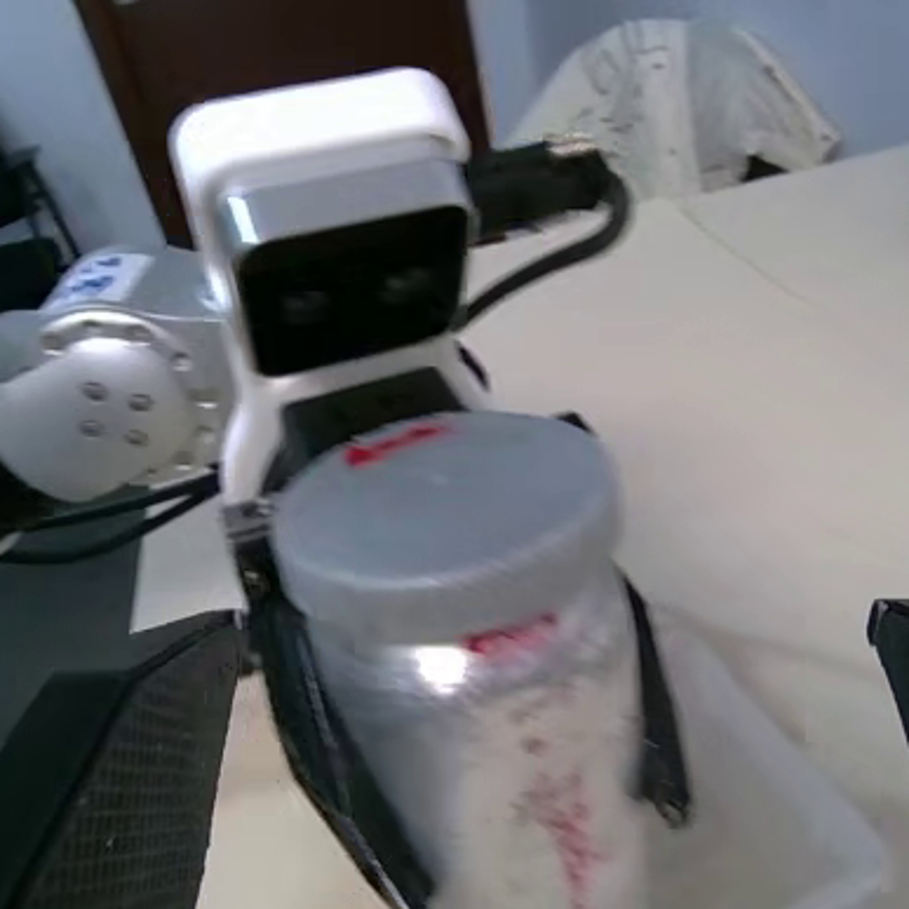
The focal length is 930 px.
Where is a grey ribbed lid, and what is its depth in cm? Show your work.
Position in the image: (454, 524)
Endpoints: (277, 565), (616, 487)
Span in pixels = sqrt((616 - 277)^2 + (565 - 487)^2) = 348 px
Actual span ≈ 4.7 cm
Depth = focal length * actual span / span in pixels = 930 * 4.7 / 348 = 12.6 cm
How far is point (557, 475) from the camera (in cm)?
12.9
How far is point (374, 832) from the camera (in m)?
0.139
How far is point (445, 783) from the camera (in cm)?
13.1
